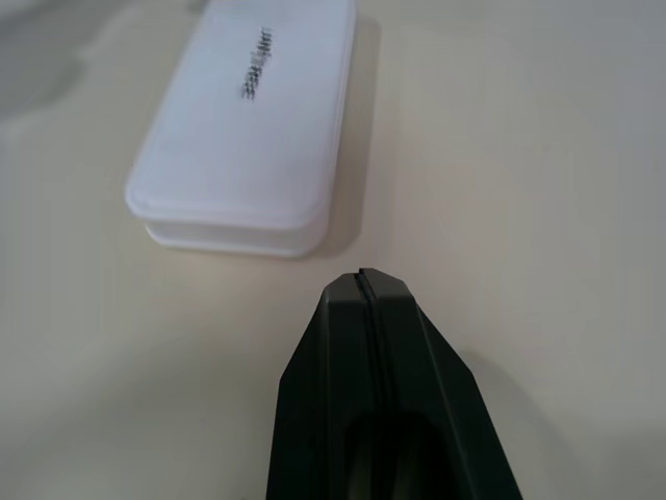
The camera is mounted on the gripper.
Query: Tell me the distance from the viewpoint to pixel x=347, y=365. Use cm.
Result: ~6.2 cm
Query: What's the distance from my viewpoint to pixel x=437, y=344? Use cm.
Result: ~6.7 cm
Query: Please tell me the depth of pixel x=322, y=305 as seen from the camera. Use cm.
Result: ~7.5 cm
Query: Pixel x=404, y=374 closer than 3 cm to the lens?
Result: no
